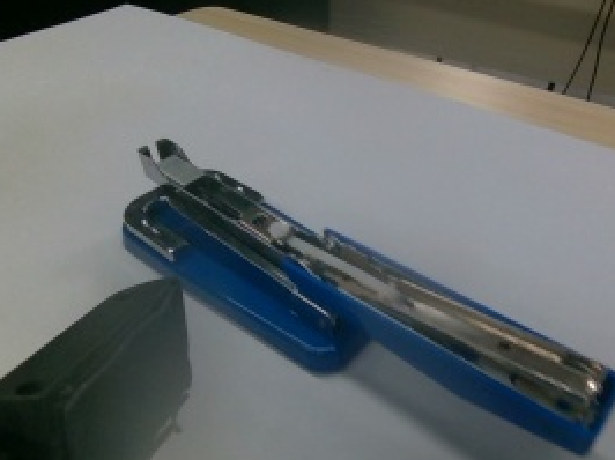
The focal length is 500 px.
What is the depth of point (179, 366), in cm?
8.2
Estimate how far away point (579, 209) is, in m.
0.25
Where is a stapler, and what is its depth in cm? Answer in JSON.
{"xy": [345, 292], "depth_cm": 16.8}
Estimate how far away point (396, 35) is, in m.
1.48
